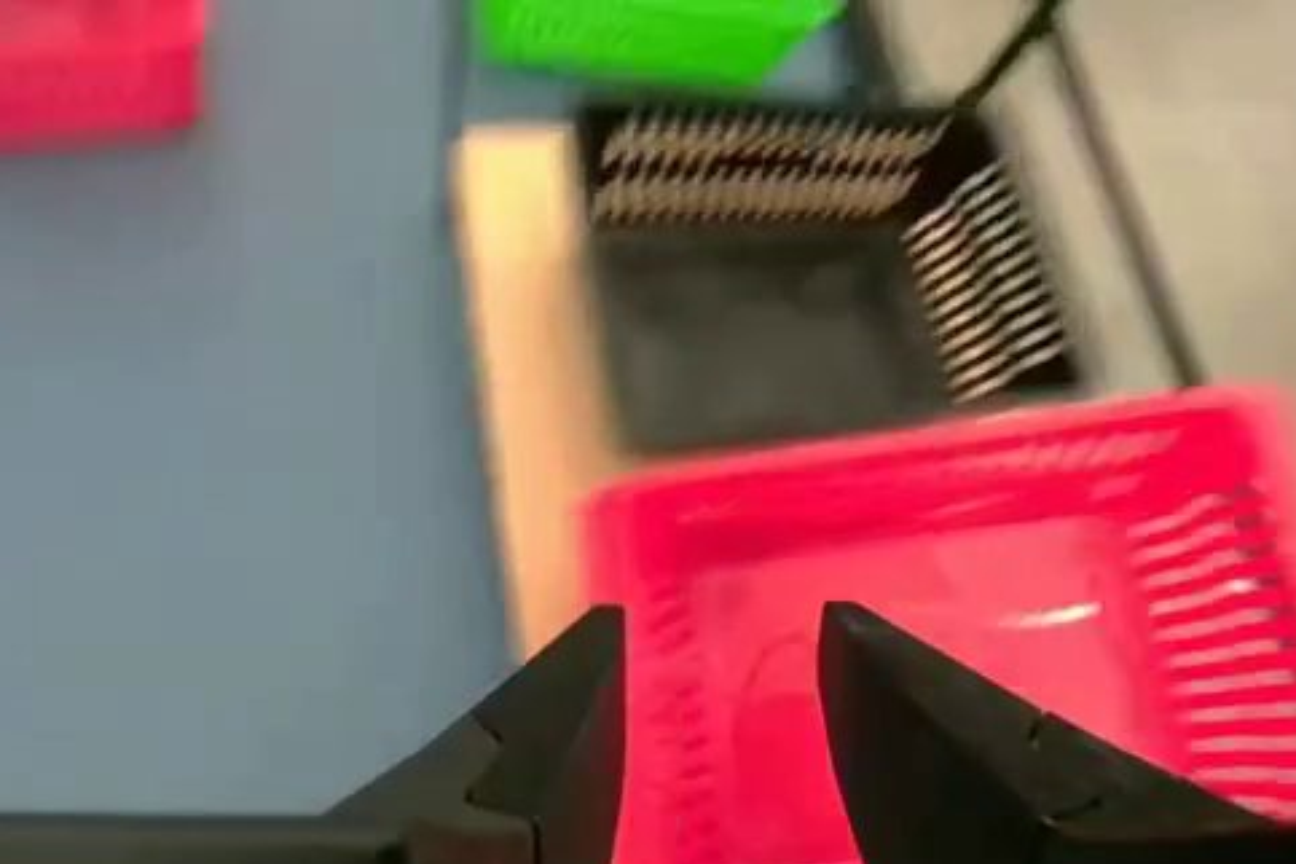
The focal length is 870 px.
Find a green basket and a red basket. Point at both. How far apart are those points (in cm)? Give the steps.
Green basket: pixel (736, 49), depth ≈ 37.0 cm
Red basket: pixel (4, 76), depth ≈ 28.2 cm
Offset across the image ≈ 25.6 cm
Depth offset = 37.0 - 28.2 = 8.8 cm
Straight-line distance = sqrt(offset across the image^2 + depth offset^2) = sqrt(25.6^2 + 8.8^2) = 27.1 cm
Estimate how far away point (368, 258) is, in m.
0.33
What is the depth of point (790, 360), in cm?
30.0
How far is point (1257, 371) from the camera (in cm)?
164.3
